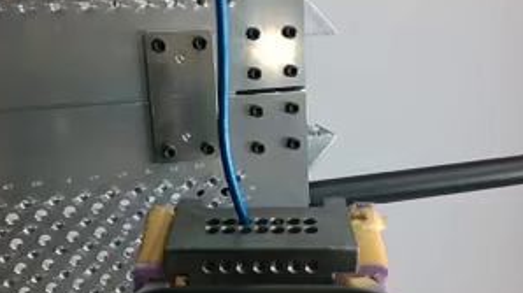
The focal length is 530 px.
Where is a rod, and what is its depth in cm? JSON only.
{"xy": [462, 174], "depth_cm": 52.2}
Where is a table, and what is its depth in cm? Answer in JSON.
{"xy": [14, 272], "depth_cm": 40.3}
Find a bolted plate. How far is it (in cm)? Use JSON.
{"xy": [179, 95], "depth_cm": 40.2}
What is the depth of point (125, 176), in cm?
40.9
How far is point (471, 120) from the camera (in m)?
0.50
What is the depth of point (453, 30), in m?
0.47
